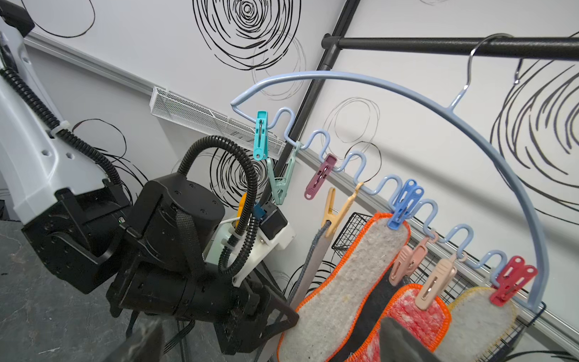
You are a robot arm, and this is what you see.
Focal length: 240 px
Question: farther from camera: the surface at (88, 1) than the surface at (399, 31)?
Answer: No.

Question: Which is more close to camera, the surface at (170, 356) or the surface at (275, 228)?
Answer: surface at (275, 228)

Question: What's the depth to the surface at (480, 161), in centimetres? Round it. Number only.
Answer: 50

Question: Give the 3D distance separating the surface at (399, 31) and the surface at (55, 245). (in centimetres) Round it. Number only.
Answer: 83

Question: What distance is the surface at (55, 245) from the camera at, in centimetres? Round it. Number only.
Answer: 19

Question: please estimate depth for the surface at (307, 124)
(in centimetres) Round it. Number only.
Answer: 91

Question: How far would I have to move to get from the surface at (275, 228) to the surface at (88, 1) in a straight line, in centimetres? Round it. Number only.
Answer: 64

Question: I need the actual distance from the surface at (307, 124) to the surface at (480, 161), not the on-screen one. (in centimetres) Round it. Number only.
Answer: 54

